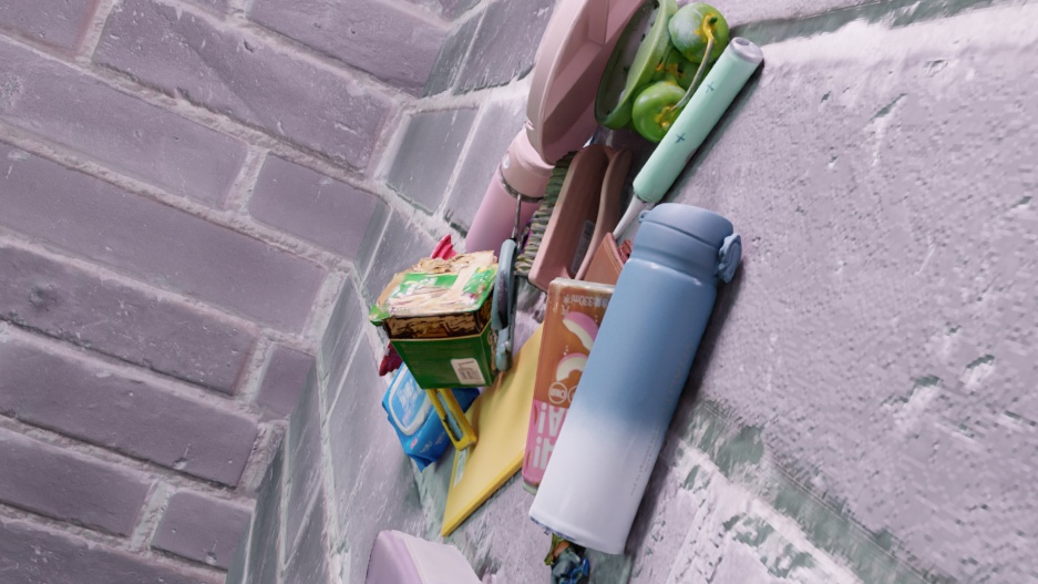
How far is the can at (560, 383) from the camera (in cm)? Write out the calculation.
Opposite edges: (605, 283), (528, 489)
Actual size across the line of sight ≈ 15.1 cm
Size in the image = √((605 - 528)² + (489 - 283)²) = 220 px
Focal length ≈ 1020 px
Depth = focal length × actual size / size in the image = 1020 × 15.1 / 220 = 70.0 cm
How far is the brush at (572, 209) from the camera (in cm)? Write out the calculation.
Opposite edges: (600, 143), (544, 292)
Actual size across the line of sight ≈ 14.0 cm
Size in the image = √((600 - 544)² + (292 - 143)²) = 159 px
Depth = focal length × actual size / size in the image = 1020 × 14.0 / 159 = 89.8 cm
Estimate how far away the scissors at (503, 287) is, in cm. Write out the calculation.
Opposite edges: (516, 201), (505, 371)
Actual size across the line of sight ≈ 15.6 cm
Size in the image = √((516 - 505)² + (371 - 201)²) = 170 px
Depth = focal length × actual size / size in the image = 1020 × 15.6 / 170 = 93.6 cm
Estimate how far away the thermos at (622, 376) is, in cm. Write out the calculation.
Opposite edges: (701, 208), (573, 542)
Actual size across the line of sight ≈ 22.4 cm
Size in the image = √((701 - 573)² + (542 - 208)²) = 358 px
Depth = focal length × actual size / size in the image = 1020 × 22.4 / 358 = 63.8 cm
